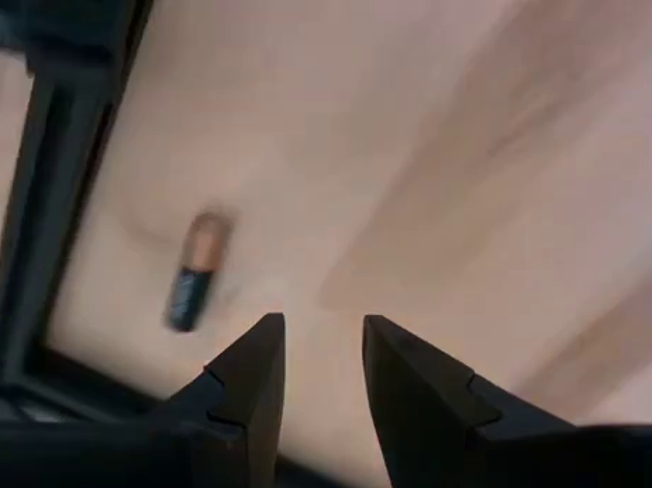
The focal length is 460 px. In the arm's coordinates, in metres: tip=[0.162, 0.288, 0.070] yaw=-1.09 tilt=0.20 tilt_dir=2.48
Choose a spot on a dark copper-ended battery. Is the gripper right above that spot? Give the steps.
Dark copper-ended battery: pixel (189, 272)
Where the gripper would land: (348, 234)
Error right in the image ≈ -0.061 m
Error up in the image ≈ -0.018 m
Image right, in the arm's axes = (cos(yaw), sin(yaw)) = (cos(-1.09), sin(-1.09)) = (0.462, -0.887)
Image up, in the arm's axes = (-sin(yaw), cos(yaw)) = (0.887, 0.462)
Move = error right * image right + error up * image up = -0.061 * (0.462, -0.887) + (-0.018) * (0.887, 0.462) = (-0.044, 0.046) m
Goal = tip + move = (0.162, 0.288) + (-0.044, 0.046) = (0.118, 0.334) m
Distance to move = sqrt((-0.044)^2 + 0.046^2) = 0.064 m
Lined up (within 0.02 m)? 0.064 >= 0.02, so no
